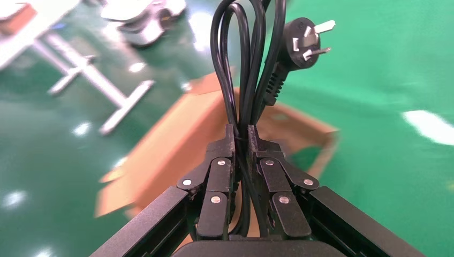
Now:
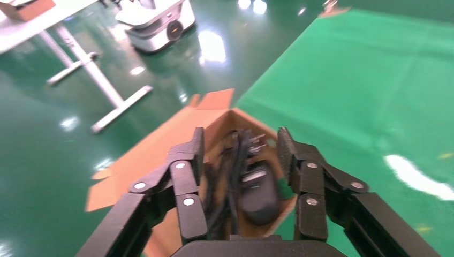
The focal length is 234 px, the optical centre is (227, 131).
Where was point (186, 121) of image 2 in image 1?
[191, 108]
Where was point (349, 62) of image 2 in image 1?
[353, 19]
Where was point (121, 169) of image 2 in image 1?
[131, 167]
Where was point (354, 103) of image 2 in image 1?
[364, 62]
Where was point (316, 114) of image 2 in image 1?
[325, 80]
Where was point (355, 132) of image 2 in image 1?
[368, 93]
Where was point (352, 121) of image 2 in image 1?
[364, 81]
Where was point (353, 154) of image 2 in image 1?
[370, 116]
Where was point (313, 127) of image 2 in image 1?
[323, 94]
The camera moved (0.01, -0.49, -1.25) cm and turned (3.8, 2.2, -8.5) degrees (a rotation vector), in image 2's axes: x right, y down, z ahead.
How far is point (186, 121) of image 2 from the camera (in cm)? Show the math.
Same point in image 1: (191, 108)
Lens distortion: small
With the camera's turn undone = (191, 108) rotated by (-3.8, -2.2, 8.5) degrees = (185, 118)
Disparity in y = 118 - 121 = -3 px, too small to triangulate
Estimated depth ~ 43.5 cm
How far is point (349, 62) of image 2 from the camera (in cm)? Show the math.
Same point in image 1: (353, 19)
Lens distortion: small
With the camera's turn undone = (353, 19) rotated by (-3.8, -2.2, 8.5) degrees = (352, 58)
Disparity in y = 58 - 62 = -4 px, too small to triangulate
Estimated depth ~ 47.9 cm
